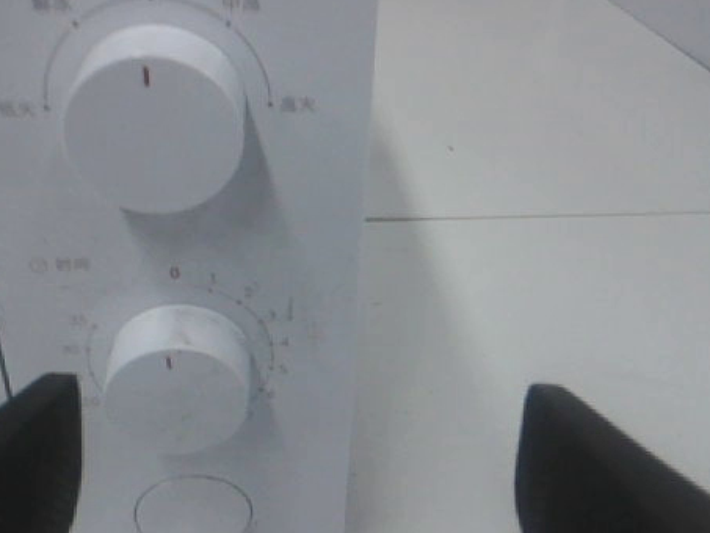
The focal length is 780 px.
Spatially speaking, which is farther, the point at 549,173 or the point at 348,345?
the point at 549,173

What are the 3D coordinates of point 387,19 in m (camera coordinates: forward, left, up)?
(0.831, -0.035, 0.264)

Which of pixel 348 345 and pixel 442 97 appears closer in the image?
pixel 348 345

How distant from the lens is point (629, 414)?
35.6cm

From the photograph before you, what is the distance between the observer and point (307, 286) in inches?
7.87

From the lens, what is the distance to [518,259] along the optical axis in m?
0.457

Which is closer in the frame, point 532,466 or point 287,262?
point 532,466

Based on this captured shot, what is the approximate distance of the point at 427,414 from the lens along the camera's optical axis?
348mm

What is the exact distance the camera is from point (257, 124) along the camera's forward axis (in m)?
0.174

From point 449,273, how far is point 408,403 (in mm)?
109

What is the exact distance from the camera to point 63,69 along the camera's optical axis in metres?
0.161

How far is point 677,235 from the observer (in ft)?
1.606

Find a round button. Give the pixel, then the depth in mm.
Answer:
[193,513], 240 mm

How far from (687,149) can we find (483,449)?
356 millimetres

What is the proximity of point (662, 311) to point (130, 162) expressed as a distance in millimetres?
338

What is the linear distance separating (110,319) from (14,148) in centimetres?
5.0

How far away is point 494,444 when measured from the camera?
33.6cm

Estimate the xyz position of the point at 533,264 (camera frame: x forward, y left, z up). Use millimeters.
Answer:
(455, -101, 2)
